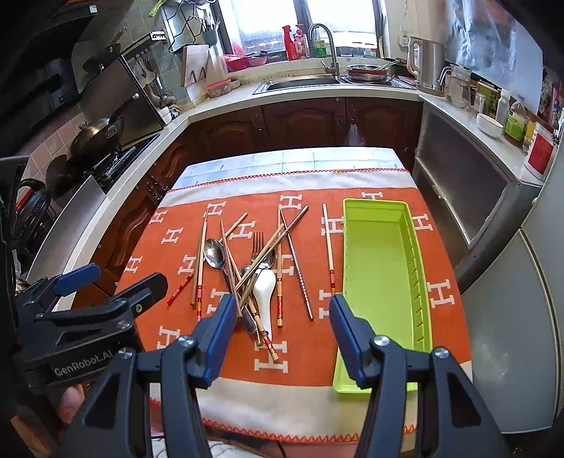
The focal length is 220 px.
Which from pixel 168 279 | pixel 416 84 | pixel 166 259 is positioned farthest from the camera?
pixel 416 84

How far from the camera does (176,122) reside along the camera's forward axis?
0.789m

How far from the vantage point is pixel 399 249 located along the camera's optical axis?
32.6cm

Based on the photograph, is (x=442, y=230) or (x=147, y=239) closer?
(x=147, y=239)

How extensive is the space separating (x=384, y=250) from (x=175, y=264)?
15.26 inches

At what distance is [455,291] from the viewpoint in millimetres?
258

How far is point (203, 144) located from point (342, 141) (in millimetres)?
673

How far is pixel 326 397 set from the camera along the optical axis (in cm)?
21.4

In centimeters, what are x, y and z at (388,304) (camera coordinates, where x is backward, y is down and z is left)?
(-27.6, 8.8, -15.2)

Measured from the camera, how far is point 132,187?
526 millimetres

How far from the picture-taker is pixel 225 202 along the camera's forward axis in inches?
18.94

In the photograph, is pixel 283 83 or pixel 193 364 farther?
pixel 283 83

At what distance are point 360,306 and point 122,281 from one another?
0.484m

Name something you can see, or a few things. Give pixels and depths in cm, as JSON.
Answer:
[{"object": "lone outlying red-banded chopstick", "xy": [329, 247], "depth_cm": 35.3}, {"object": "long lime-green plastic tray", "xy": [377, 268], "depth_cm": 31.5}]

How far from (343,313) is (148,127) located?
1105 mm

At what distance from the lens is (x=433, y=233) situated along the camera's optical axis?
0.334 m

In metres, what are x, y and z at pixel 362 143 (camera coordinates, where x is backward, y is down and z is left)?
(-0.878, -0.460, -0.369)

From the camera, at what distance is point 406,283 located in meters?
0.287
